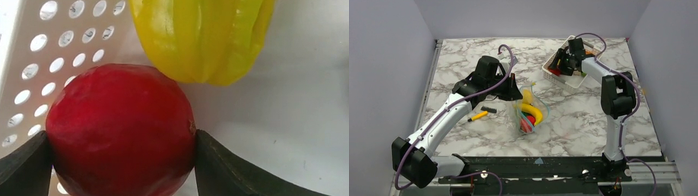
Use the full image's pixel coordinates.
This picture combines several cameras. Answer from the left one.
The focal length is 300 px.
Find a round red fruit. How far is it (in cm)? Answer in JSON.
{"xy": [119, 119], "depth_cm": 11.5}
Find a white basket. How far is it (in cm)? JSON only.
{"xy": [60, 28], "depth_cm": 12.6}
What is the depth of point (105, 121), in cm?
11.6
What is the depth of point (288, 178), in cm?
15.4
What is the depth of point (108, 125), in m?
0.115
